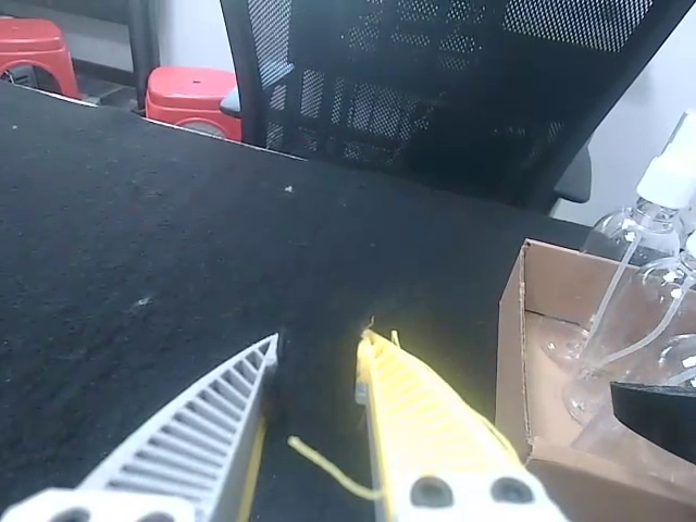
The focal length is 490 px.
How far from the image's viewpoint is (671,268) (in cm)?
21.4

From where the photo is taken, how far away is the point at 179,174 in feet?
1.272

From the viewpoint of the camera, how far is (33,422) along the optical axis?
0.215 meters

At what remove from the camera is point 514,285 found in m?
0.293

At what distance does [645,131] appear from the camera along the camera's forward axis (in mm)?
1322

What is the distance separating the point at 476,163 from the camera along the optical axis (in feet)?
1.973

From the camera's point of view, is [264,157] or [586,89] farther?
[586,89]

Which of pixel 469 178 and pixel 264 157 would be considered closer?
pixel 264 157

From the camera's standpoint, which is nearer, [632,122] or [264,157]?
[264,157]

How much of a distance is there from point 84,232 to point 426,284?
0.735ft

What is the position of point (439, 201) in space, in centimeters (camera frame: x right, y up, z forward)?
(8.8, 4.5, 41.5)

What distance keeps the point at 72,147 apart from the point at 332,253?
0.756 ft

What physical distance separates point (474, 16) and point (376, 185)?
21.7 centimetres

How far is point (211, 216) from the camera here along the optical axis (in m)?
0.350

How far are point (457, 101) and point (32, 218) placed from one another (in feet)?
1.426

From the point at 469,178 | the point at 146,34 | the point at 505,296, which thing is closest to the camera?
the point at 505,296

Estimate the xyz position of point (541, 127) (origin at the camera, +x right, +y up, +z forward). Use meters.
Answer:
(0.231, 0.143, 0.558)

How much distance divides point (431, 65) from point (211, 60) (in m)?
1.241

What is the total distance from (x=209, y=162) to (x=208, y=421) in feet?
1.114

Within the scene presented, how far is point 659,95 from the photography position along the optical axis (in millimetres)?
1269

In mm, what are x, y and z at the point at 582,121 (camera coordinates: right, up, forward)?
(271, 147, 545)

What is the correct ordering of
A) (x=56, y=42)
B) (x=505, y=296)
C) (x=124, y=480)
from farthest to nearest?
1. (x=56, y=42)
2. (x=505, y=296)
3. (x=124, y=480)

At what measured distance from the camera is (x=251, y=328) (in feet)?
0.900
